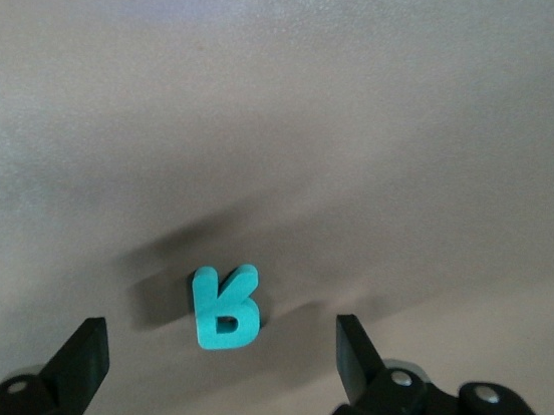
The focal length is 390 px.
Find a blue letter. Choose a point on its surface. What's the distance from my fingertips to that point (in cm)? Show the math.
Where the fingertips would meet: pixel (222, 321), depth ≈ 16.4 cm
Blue letter: pixel (227, 314), depth ≈ 15.4 cm
Ahead = object depth - fingertip depth = 15.4 - 16.4 = -1.0 cm
Right of the fingertips ≈ 0.3 cm
Down from the fingertips ≈ -0.6 cm
Distance = √(ahead² + right² + down²) = √((-1.0)² + 0.3² + (-0.6)²) = 1.2 cm
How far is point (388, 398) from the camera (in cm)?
9.6
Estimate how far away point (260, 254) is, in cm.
15.6
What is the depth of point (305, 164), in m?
0.147
